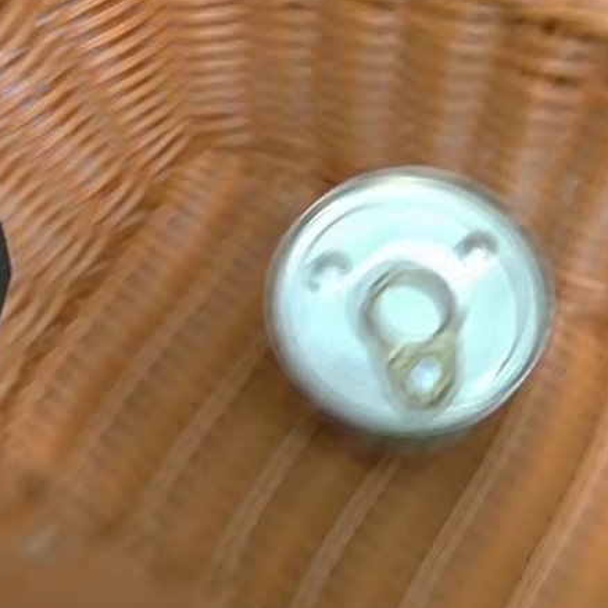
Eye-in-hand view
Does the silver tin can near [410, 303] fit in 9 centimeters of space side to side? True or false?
true
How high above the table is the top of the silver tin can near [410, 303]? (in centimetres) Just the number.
4.7
